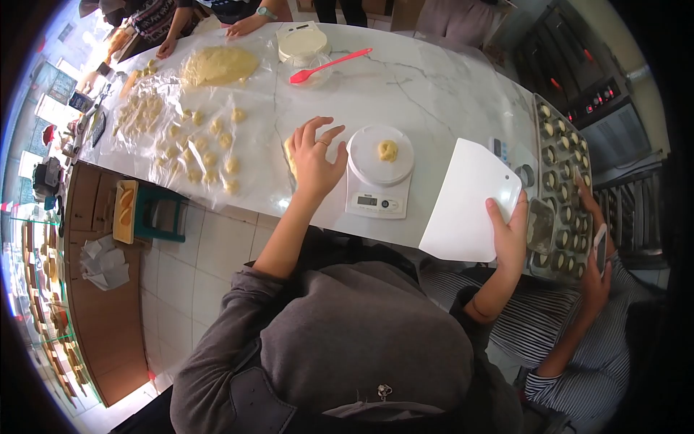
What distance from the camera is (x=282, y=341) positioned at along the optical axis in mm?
167

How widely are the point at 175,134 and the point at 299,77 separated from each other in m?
0.350

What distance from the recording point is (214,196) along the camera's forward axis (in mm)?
422

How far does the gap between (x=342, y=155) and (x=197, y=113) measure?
1.351 feet

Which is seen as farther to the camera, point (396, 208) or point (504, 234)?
point (396, 208)

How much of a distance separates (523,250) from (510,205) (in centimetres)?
6.9

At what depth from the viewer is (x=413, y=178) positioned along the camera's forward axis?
44.9 centimetres

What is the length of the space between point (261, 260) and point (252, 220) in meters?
0.991

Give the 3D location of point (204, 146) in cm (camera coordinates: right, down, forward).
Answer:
(-31.5, -15.0, 43.5)

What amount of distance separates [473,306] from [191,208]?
1.528m

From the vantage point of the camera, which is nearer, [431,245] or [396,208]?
[431,245]

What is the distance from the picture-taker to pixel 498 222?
0.248 m

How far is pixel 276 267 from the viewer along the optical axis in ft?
1.043

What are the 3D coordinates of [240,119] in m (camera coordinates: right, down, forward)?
(-0.228, -0.213, 0.447)

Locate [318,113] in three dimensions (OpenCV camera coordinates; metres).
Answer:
(-0.044, -0.219, 0.463)

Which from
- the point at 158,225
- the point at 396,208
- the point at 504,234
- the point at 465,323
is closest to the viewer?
the point at 504,234

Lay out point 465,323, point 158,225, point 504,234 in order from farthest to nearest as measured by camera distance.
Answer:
point 158,225 → point 465,323 → point 504,234

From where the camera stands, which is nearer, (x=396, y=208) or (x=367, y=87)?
(x=396, y=208)

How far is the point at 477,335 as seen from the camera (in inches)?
10.39

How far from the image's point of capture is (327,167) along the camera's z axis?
1.071ft

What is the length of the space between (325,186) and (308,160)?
47 millimetres

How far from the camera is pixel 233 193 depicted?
16.54 inches

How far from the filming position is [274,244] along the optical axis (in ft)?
1.084
